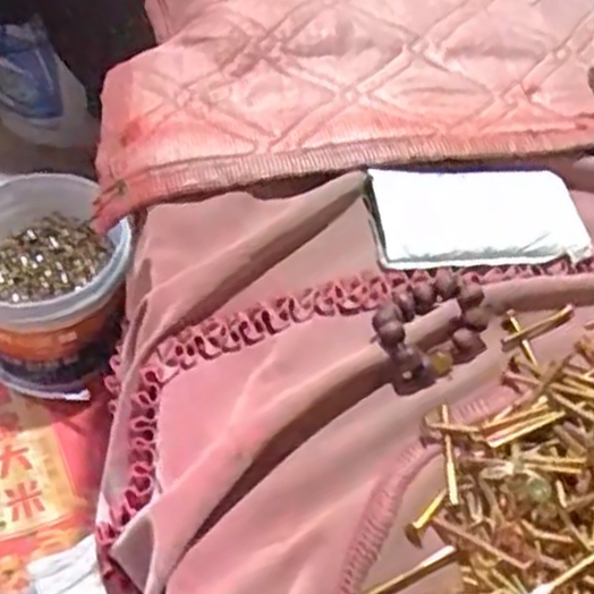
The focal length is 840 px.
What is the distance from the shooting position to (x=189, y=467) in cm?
50.3

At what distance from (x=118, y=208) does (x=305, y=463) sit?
10.04 inches

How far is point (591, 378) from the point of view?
0.548 meters

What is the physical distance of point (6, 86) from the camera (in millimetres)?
1173

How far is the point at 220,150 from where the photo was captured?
0.656m

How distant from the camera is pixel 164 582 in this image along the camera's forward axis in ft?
1.570

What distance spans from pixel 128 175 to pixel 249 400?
22.4cm

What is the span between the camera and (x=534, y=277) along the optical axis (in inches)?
24.66

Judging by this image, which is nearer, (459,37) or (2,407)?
(459,37)

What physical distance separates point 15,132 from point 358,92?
26.76 inches

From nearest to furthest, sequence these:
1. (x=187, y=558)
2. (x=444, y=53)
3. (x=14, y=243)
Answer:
(x=187, y=558) < (x=444, y=53) < (x=14, y=243)

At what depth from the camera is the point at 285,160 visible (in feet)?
2.180

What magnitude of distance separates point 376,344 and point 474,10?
453 millimetres

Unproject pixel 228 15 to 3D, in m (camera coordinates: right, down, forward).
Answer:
(-0.063, -0.261, 0.763)

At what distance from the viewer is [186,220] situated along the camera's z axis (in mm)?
628

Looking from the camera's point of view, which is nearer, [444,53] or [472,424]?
[472,424]

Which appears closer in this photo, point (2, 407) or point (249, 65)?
point (249, 65)

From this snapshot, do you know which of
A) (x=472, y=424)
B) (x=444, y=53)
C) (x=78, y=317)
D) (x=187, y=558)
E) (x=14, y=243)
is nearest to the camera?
(x=187, y=558)

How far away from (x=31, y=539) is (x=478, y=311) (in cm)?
60.9

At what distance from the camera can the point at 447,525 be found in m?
0.500

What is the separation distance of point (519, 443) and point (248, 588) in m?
0.184

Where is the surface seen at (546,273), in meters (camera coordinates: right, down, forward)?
(0.183, -0.018, 0.633)

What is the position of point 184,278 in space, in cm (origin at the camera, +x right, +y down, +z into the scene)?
(-7.9, -1.3, 58.7)
